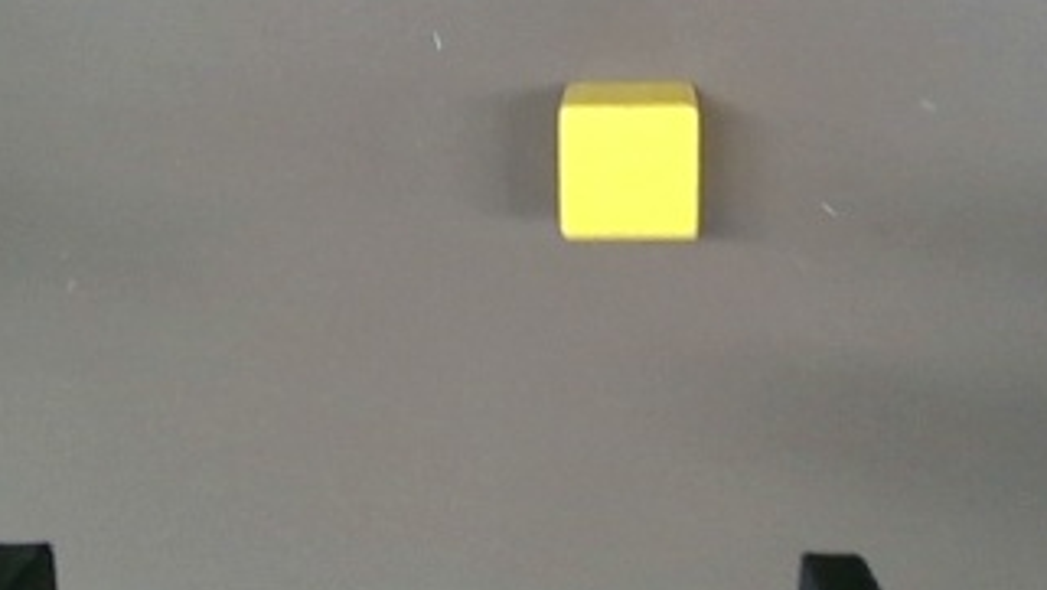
Input: Planning a pinch grasp on the block: how wide is it?
Output: around 2.0 inches
Input: So how far away from us is the block in this picture?
Output: around 17.9 inches
